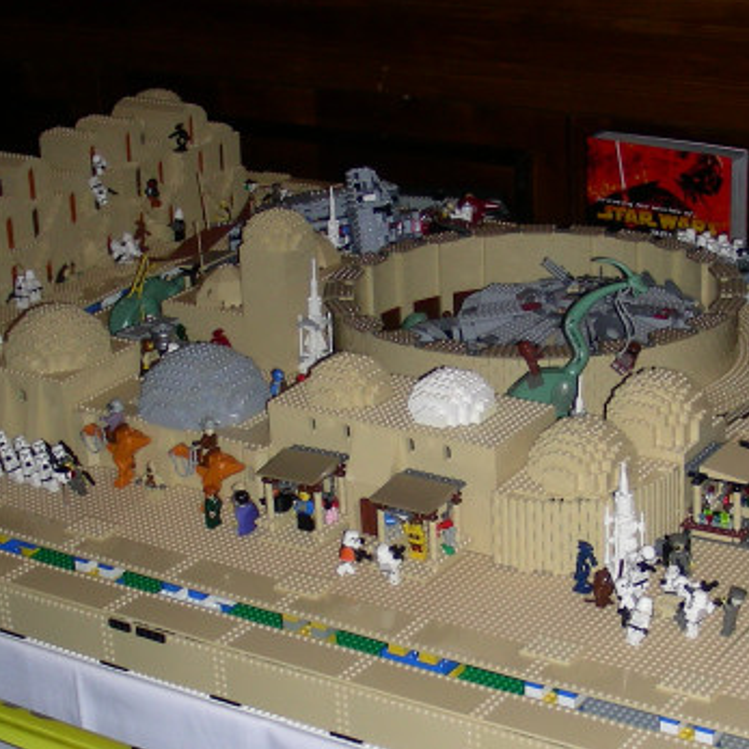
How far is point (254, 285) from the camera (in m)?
2.15
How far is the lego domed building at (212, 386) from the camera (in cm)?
196.9
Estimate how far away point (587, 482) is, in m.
1.68
